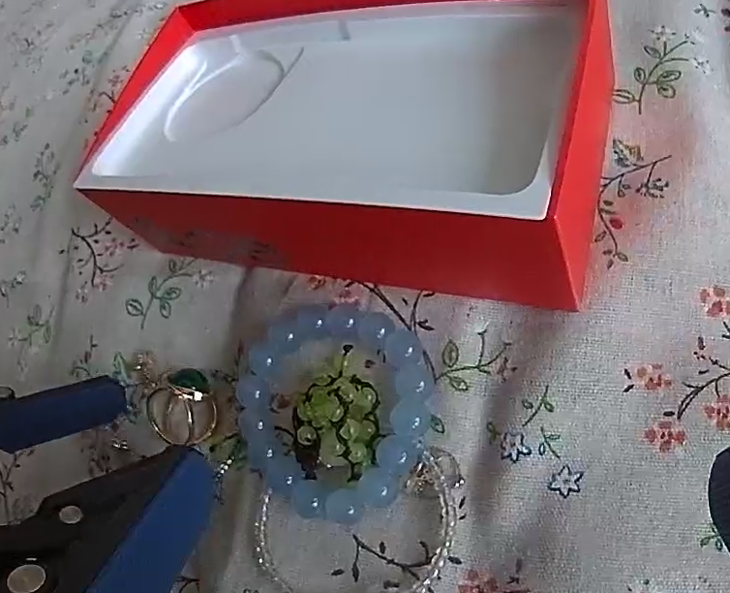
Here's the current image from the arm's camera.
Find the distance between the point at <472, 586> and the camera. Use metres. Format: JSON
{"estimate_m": 0.151}
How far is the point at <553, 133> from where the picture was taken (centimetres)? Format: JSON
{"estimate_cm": 13.4}
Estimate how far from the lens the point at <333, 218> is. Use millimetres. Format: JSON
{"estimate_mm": 157}
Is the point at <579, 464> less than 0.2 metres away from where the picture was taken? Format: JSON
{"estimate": true}
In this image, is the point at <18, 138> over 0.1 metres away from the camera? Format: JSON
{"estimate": true}
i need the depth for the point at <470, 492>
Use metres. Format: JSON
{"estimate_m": 0.165}
